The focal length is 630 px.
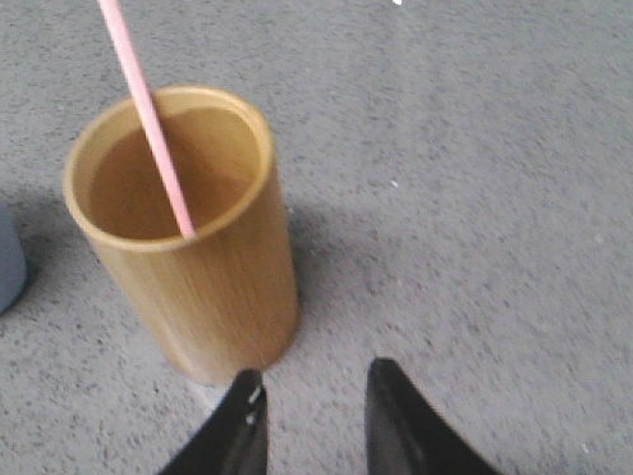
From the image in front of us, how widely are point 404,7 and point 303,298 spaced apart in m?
0.27

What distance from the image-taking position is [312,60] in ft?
1.53

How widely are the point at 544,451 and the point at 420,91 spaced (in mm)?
251

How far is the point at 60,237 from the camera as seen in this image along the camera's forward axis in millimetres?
381

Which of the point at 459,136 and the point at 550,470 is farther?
the point at 459,136

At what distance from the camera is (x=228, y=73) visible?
1.514 ft

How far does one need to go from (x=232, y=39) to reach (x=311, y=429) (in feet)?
1.01

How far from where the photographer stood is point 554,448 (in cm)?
29.9

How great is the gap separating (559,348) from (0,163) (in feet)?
1.19

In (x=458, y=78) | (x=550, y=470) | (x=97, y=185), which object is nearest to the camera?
(x=97, y=185)

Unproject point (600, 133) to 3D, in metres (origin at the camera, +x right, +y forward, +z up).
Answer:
(0.184, 0.413, 0.067)

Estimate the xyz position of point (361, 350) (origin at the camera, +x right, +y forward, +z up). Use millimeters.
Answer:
(24, 332, -59)

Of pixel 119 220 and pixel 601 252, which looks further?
pixel 601 252

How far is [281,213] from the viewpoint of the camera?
26.1 centimetres

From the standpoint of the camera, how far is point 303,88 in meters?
0.45

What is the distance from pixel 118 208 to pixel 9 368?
0.13 meters

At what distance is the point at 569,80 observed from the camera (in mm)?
443

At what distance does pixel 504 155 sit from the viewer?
0.41 m

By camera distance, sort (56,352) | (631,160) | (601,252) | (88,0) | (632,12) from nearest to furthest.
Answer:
(56,352)
(601,252)
(631,160)
(632,12)
(88,0)

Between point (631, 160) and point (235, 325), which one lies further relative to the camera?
point (631, 160)

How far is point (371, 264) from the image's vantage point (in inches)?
14.27

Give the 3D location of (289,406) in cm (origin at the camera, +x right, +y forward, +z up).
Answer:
(-1.3, 31.5, -8.5)
